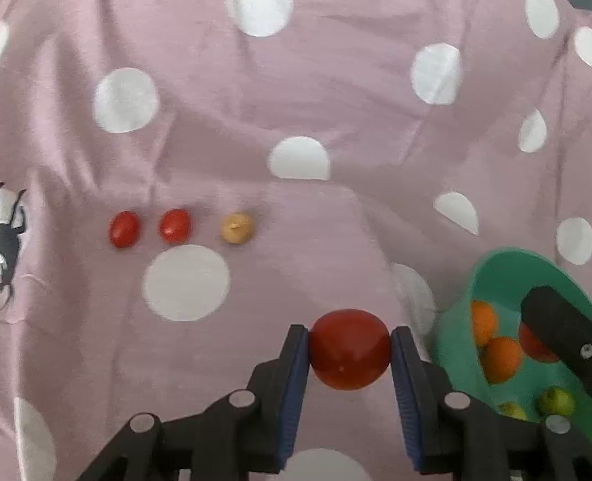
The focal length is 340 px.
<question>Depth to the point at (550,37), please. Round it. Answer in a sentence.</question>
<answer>The point at (550,37) appears at a camera distance of 11 in.</answer>
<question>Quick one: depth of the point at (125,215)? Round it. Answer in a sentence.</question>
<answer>From the viewpoint of this photo, the point at (125,215) is 10 in away.</answer>
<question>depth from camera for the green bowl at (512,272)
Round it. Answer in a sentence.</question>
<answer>The picture puts the green bowl at (512,272) at a depth of 10 in.</answer>
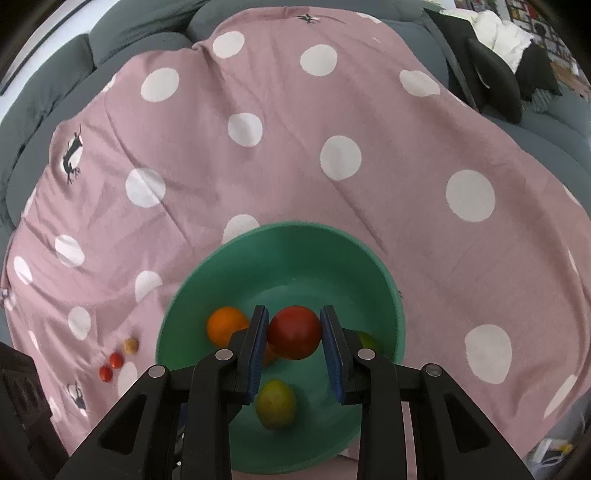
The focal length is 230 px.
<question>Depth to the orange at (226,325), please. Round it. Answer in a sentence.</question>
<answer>The orange at (226,325) appears at a camera distance of 8 in.</answer>
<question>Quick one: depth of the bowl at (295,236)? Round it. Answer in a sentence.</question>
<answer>From the viewpoint of this photo, the bowl at (295,236) is 8 in away.</answer>
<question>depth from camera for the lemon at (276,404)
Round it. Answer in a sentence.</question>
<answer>The picture puts the lemon at (276,404) at a depth of 6 in.</answer>
